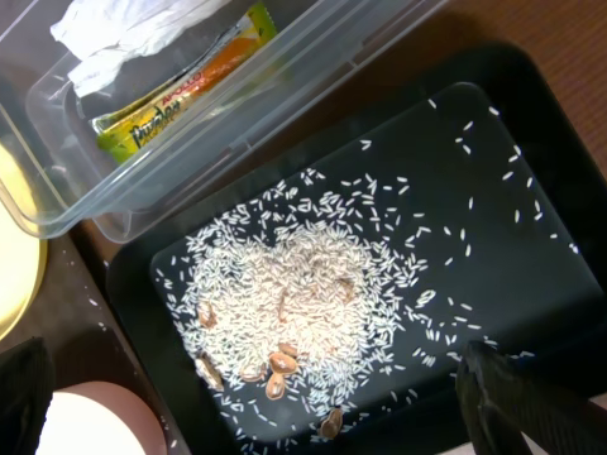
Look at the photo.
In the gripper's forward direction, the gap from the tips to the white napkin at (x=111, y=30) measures 22 cm.
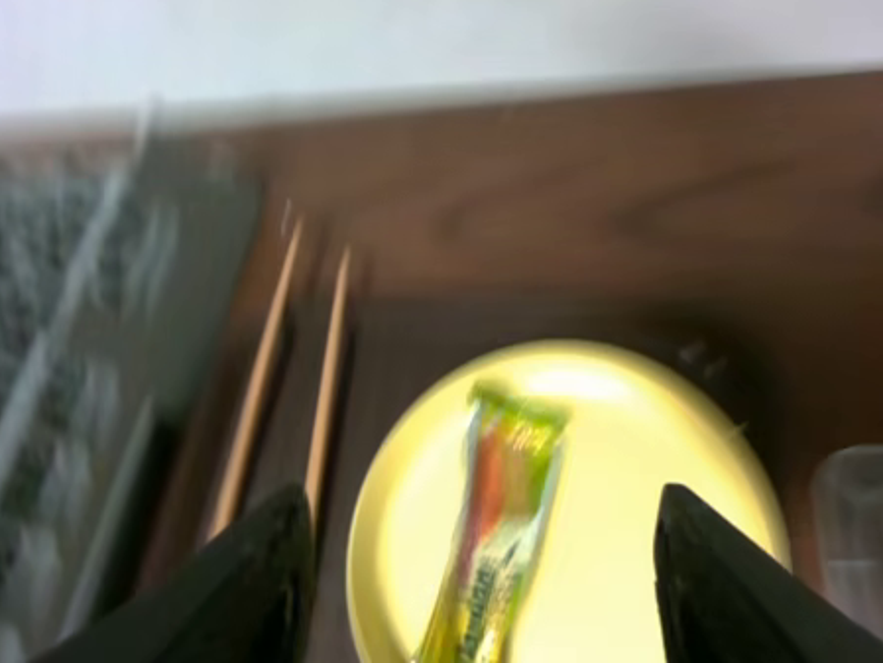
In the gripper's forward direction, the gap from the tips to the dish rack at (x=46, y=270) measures 32 cm.
